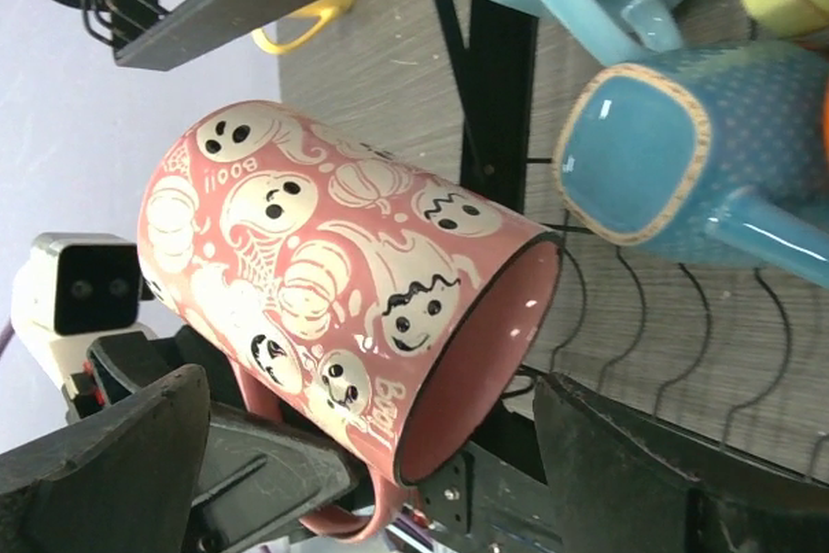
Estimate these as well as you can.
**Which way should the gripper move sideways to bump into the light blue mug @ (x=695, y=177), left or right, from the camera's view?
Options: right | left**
right

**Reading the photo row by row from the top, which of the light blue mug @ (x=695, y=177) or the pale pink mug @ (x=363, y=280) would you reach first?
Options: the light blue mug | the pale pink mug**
the light blue mug

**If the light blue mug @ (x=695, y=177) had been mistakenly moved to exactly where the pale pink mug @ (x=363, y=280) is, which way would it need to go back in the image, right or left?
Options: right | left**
right

